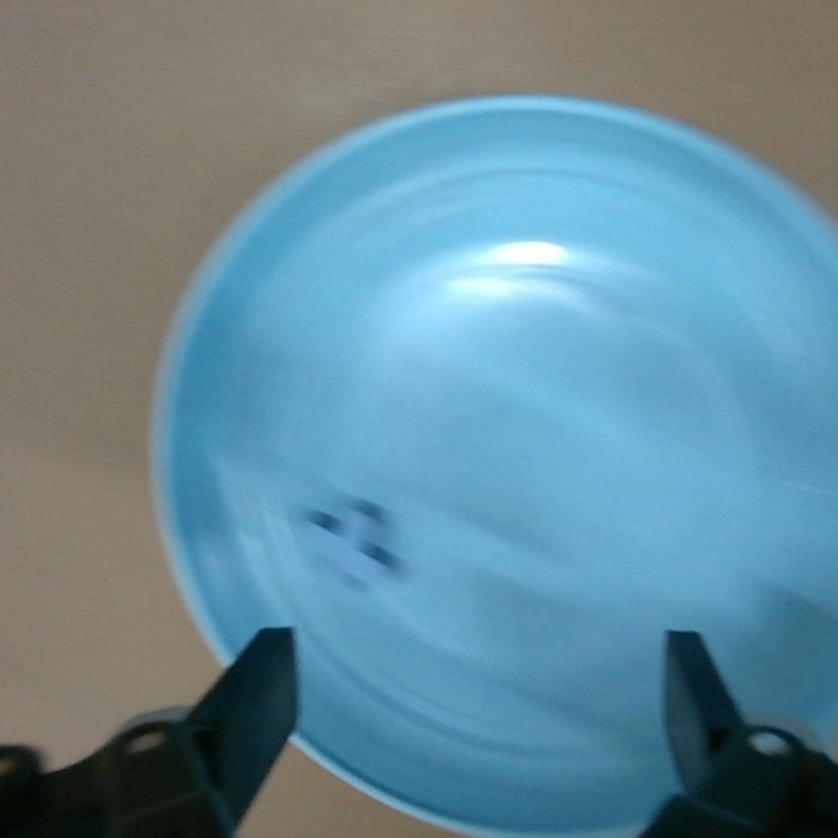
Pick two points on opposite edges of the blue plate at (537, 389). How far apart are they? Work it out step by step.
Real span ≈ 18.0 cm
Opposite edges: (402, 115), (664, 738)
Apparent span = √((664 − 402)² + (738 − 115)²) = 676 px
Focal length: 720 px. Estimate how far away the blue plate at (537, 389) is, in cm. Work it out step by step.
Depth = focal length × real span ÷ apparent span = 720 × 18.0 ÷ 676 = 19.2 cm
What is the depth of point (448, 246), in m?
0.191
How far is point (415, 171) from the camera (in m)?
0.179
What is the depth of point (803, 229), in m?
0.159
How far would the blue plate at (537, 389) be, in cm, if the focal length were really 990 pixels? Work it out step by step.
Depth = focal length × real span ÷ apparent span = 990 × 18.0 ÷ 676 = 26.4 cm
